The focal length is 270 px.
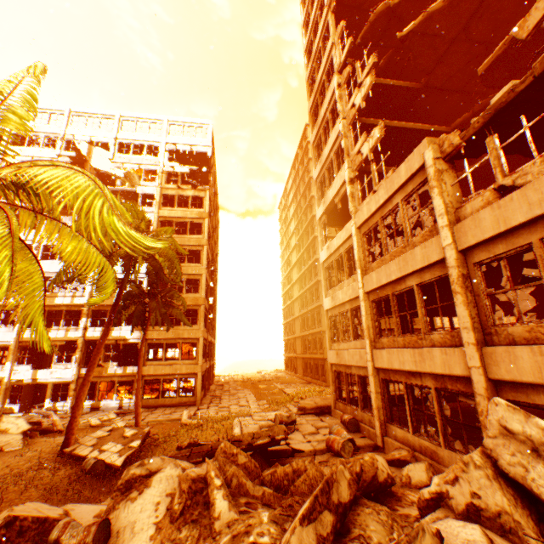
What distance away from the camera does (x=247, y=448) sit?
8.27m

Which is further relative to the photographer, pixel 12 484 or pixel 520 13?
pixel 520 13

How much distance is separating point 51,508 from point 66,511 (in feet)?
1.07

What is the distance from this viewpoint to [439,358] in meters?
7.41

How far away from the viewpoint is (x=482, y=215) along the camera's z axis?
6.20 m

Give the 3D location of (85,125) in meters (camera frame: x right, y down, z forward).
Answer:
(-20.05, -15.76, 29.23)

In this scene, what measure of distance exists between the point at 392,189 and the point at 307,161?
107 feet

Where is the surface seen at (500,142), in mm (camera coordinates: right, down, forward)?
(6096, -3463, 7266)

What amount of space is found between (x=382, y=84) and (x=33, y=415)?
3357 cm

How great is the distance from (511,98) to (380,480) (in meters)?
8.45

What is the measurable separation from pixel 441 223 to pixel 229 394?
2713 cm

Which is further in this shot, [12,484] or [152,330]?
[152,330]

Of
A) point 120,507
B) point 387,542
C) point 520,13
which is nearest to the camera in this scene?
point 387,542

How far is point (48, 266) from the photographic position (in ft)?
80.6

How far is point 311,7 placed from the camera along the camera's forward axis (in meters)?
21.2

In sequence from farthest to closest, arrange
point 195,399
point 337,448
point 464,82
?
point 195,399
point 464,82
point 337,448

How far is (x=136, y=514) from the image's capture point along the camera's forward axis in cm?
534

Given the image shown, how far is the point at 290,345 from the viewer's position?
166 ft

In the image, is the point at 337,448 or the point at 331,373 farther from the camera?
the point at 331,373

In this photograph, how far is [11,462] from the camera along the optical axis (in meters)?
11.0

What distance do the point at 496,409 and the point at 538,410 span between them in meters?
13.9

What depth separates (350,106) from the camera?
1360 cm

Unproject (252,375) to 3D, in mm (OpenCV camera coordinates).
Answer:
(-3456, 18664, 49156)
